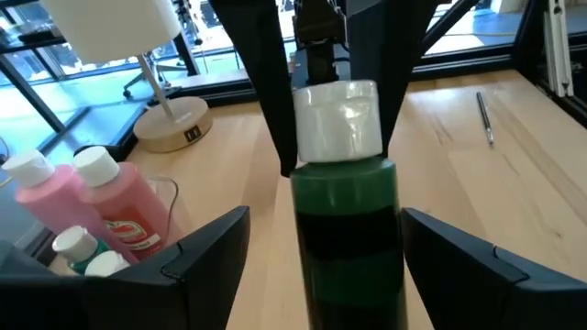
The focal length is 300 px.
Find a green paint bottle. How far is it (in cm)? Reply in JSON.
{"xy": [345, 182], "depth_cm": 8.3}
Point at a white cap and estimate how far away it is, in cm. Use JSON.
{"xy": [27, 166], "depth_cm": 25.1}
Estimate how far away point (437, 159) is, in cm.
40.4
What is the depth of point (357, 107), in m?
0.09
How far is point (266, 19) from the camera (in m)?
0.08
